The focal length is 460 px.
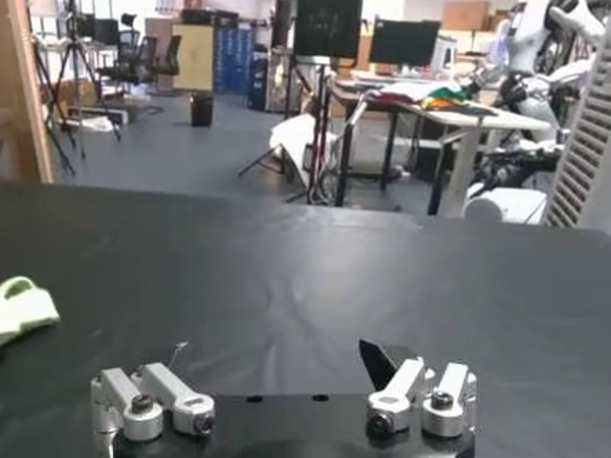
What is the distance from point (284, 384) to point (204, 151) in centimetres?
402.0

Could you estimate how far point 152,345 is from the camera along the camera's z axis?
32.6 centimetres

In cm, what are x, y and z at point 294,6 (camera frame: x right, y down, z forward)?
(-7.6, -136.4, 282.9)

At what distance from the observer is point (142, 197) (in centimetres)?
60.2

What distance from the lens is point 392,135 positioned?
3439 millimetres

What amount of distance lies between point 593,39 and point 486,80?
617mm

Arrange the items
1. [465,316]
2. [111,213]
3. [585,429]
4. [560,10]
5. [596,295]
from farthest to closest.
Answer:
[560,10]
[111,213]
[596,295]
[465,316]
[585,429]

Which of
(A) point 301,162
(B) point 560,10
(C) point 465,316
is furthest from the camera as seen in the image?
(A) point 301,162

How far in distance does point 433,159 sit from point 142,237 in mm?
3712

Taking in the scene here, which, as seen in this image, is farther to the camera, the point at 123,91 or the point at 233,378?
the point at 123,91

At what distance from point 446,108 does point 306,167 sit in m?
1.801

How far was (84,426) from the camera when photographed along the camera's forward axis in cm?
25.2

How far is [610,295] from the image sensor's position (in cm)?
47.1

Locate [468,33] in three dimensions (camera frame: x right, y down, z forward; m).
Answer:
(2.172, -2.633, 6.476)

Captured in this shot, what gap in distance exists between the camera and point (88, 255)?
443mm

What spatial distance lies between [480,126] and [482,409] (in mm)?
1308

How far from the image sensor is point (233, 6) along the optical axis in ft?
22.090

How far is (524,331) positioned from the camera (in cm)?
39.9

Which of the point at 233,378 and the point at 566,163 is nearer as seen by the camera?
the point at 233,378

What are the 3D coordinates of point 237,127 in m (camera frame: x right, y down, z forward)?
(-0.796, -1.172, 5.247)

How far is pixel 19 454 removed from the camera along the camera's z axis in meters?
0.229

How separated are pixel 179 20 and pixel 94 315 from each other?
7.189 meters
